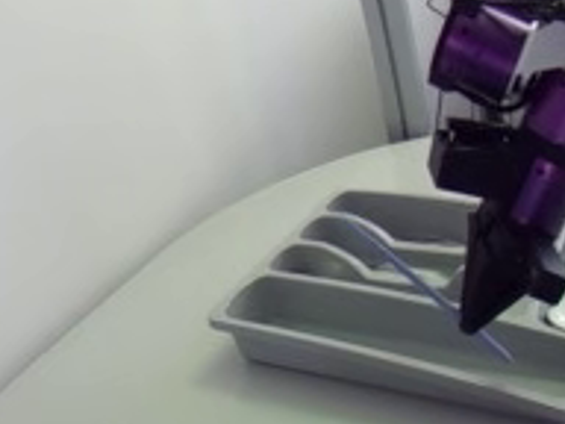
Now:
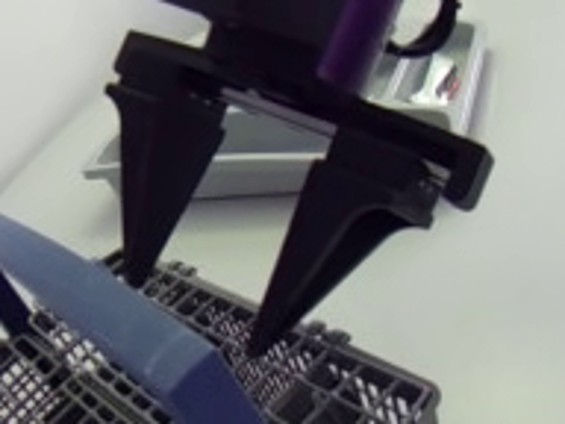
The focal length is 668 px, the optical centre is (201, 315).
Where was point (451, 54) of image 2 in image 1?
out of view
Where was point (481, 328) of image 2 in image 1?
out of view
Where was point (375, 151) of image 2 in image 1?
out of view
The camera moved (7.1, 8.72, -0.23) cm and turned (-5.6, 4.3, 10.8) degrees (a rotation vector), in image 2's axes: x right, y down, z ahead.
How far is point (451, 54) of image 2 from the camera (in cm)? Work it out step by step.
Same point in image 1: out of view, so can't triangulate
Depth ≈ 63.8 cm
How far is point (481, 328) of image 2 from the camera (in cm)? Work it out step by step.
Same point in image 1: out of view, so can't triangulate
Depth ≈ 38.5 cm
